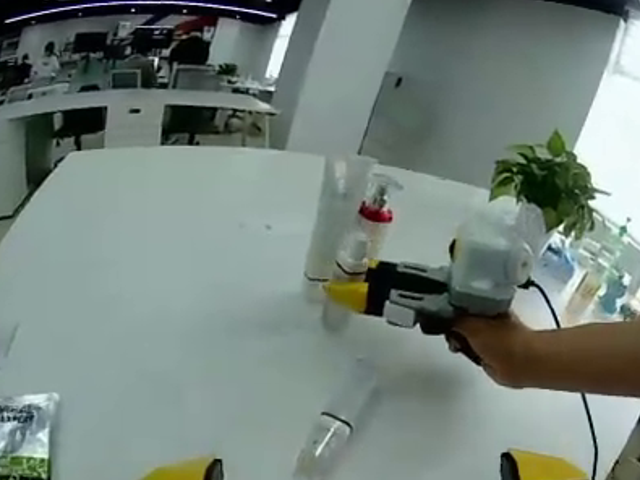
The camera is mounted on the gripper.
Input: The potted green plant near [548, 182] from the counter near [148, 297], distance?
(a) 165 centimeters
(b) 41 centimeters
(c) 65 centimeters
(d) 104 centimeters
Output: (d) 104 centimeters
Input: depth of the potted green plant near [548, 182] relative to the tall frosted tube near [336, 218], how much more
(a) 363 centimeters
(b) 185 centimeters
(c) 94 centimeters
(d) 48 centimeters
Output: (d) 48 centimeters
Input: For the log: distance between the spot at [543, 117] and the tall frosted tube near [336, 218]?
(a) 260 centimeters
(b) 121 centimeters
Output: (a) 260 centimeters
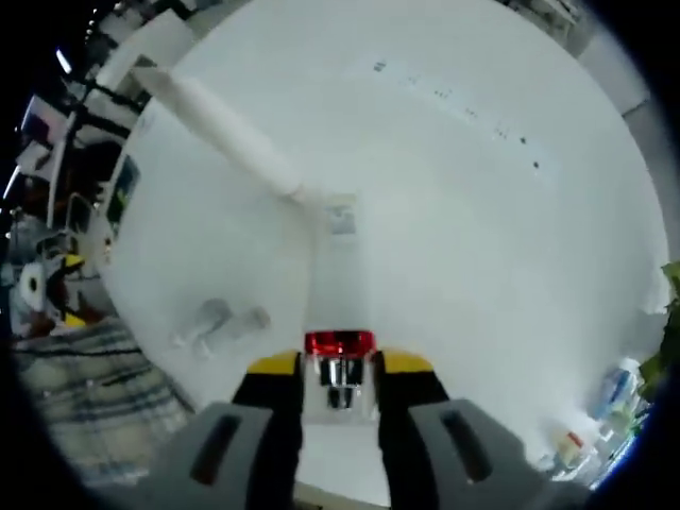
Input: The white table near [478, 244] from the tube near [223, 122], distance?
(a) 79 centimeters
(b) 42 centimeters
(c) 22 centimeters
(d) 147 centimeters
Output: (c) 22 centimeters
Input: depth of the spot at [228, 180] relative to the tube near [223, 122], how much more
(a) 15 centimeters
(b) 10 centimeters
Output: (a) 15 centimeters
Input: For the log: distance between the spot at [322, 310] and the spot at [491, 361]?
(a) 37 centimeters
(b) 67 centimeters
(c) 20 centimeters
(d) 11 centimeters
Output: (c) 20 centimeters
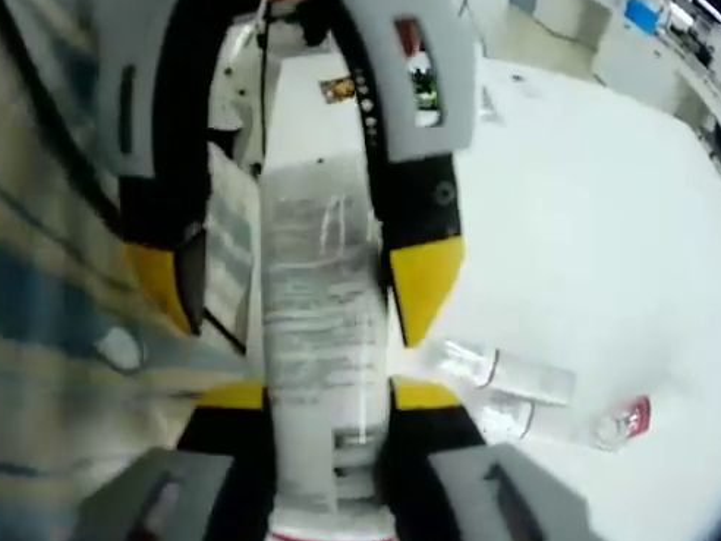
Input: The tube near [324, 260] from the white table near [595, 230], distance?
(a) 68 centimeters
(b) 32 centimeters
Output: (b) 32 centimeters
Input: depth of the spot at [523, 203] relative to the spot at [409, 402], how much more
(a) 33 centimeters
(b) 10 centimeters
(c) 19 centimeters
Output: (c) 19 centimeters
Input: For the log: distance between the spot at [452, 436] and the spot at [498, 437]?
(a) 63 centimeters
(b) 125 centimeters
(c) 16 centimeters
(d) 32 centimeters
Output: (c) 16 centimeters
